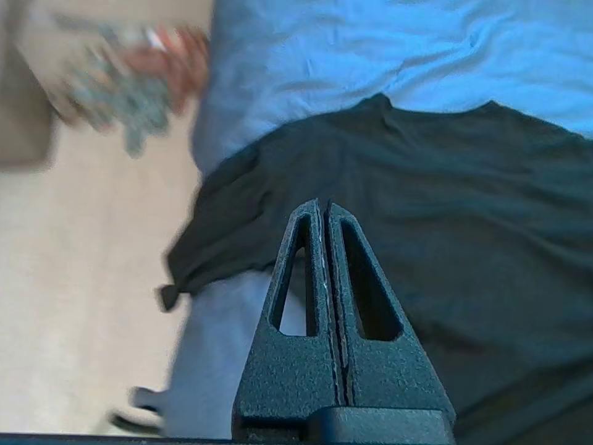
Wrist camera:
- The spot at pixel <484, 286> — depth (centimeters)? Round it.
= 44
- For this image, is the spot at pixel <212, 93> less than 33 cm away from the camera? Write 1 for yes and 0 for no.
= 0
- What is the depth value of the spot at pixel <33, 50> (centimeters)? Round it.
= 127
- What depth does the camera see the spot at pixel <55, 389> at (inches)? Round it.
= 37
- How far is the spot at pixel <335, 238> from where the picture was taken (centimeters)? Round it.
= 11
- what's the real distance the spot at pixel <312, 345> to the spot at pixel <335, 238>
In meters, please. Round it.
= 0.03
